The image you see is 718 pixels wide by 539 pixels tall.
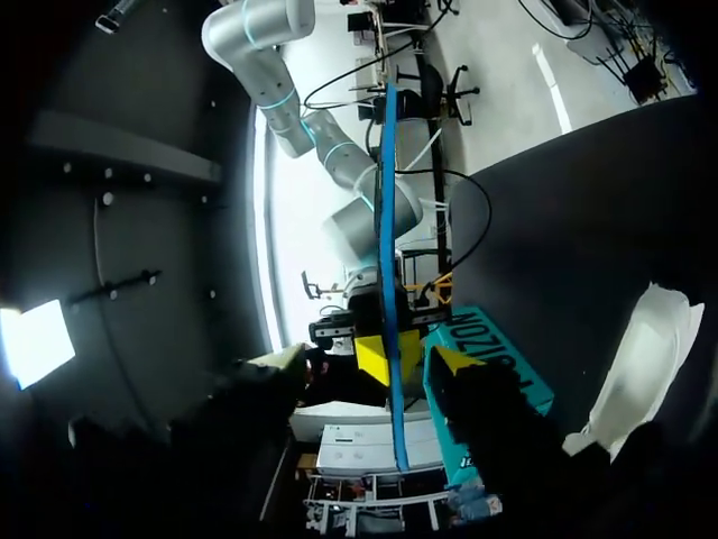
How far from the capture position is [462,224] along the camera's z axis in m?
0.737

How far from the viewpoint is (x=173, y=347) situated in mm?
1849

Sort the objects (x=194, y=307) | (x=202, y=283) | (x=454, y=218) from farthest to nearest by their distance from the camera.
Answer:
(x=202, y=283) → (x=194, y=307) → (x=454, y=218)

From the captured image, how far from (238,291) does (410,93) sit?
3.207 m

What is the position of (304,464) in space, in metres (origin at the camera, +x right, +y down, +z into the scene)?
(-0.831, 2.789, 2.343)

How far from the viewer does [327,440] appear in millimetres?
2521

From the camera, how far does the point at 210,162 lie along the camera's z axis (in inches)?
90.15

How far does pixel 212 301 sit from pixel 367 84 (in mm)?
3628

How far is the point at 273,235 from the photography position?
3173mm

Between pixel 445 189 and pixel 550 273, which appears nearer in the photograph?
pixel 550 273

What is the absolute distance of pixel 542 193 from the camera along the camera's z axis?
31.8cm

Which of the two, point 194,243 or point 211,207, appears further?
point 211,207

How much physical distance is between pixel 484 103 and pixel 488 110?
0.098m

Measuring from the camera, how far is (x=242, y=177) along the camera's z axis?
2695 mm

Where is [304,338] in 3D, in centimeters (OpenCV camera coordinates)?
(-90.7, 112.7, 341.3)

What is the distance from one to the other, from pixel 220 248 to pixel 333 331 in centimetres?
326.2

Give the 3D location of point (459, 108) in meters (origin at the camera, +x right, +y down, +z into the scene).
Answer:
(0.980, -1.605, 1.901)

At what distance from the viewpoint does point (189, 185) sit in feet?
6.966

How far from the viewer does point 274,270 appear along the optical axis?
327.1cm

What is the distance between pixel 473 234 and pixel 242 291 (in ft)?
10.283

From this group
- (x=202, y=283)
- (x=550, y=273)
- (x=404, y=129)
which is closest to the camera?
(x=550, y=273)

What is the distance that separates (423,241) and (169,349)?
11.205 feet
